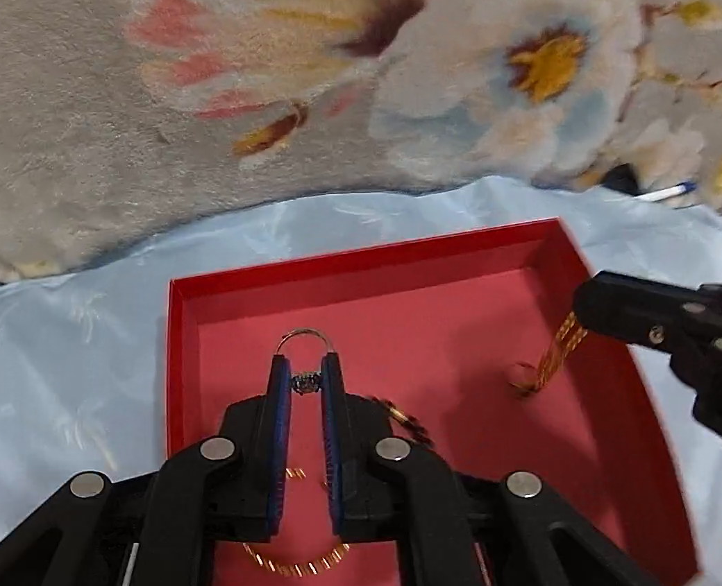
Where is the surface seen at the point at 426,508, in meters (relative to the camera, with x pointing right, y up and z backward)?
(0.012, -0.037, -0.066)

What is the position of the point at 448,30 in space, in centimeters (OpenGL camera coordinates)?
(5.7, 15.2, -21.3)

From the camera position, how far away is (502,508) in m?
0.069

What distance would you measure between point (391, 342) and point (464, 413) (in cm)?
6.2

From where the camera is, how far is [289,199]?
31.5 centimetres

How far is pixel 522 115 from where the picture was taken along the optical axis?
0.926ft

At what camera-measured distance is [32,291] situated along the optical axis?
283mm

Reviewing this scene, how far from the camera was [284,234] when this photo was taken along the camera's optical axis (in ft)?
1.023

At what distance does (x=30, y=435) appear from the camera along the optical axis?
202mm

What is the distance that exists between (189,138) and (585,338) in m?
0.281

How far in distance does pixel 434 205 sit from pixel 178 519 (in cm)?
30.1

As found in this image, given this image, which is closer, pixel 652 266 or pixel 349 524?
pixel 349 524

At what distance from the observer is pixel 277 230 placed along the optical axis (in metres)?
0.314

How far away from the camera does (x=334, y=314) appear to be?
0.867ft

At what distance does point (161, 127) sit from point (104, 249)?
0.134 meters

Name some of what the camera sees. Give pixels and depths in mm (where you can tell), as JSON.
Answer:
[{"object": "gold chain", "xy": [554, 360]}, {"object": "gold bangle", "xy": [298, 568]}, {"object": "dark beaded bracelet", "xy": [409, 421]}, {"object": "red tray", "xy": [644, 408], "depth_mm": 191}, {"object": "silver ring", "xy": [304, 342]}]

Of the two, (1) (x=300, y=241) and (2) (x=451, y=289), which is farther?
(1) (x=300, y=241)

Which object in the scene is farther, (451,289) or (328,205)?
(328,205)
